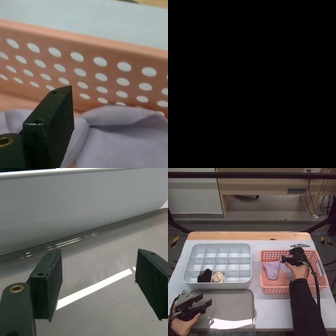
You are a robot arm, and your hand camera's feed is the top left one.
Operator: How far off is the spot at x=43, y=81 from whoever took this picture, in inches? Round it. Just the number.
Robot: 7
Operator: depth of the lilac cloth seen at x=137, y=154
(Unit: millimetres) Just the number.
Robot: 151
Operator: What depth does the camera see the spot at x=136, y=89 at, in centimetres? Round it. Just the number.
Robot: 14
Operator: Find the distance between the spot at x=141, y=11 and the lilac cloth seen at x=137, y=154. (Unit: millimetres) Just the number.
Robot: 176
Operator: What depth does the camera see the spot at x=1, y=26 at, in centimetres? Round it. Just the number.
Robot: 13
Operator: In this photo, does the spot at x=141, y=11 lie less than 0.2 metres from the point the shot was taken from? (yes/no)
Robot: no
